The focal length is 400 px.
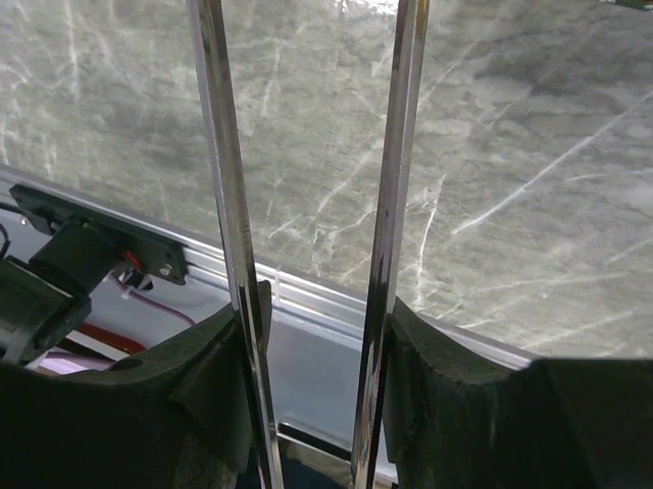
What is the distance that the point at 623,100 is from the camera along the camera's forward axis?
18.1 cm

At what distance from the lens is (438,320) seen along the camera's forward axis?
34.9 centimetres

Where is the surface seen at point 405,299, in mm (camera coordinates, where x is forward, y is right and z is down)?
(342, 61, 48)

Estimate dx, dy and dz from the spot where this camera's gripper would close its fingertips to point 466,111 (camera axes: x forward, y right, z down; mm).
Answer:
(59, 75, -87)

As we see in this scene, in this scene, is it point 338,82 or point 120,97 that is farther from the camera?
point 120,97

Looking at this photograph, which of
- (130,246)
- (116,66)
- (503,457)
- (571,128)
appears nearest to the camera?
(503,457)

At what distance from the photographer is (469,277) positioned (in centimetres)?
29.8

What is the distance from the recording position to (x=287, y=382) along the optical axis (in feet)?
1.883

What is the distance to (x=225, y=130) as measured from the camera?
0.081 metres

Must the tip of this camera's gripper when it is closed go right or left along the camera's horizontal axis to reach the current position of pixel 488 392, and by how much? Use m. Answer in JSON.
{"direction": "right", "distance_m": 0.022}

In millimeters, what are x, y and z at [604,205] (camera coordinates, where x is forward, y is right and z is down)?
(220, 150, -21)

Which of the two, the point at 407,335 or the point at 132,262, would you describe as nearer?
the point at 407,335

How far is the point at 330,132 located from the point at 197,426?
20.3cm

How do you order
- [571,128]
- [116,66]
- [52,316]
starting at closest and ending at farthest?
[571,128], [116,66], [52,316]

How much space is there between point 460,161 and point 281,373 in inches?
16.64

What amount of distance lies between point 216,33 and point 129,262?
0.421 meters

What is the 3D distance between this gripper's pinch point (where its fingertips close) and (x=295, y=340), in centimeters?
33.5

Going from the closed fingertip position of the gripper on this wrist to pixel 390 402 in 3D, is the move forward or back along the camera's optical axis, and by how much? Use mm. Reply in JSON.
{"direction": "back", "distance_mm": 50}

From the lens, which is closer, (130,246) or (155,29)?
(155,29)

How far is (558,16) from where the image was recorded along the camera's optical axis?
0.166 m

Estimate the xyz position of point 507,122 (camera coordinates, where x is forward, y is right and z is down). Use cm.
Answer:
(20.6, 9.0, -6.2)

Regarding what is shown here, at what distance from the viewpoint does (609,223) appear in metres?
0.228

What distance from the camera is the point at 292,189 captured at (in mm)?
293

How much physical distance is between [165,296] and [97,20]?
0.335 m

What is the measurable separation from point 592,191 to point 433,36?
0.395 feet

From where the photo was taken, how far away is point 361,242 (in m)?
0.310

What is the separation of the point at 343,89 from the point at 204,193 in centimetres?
16.1
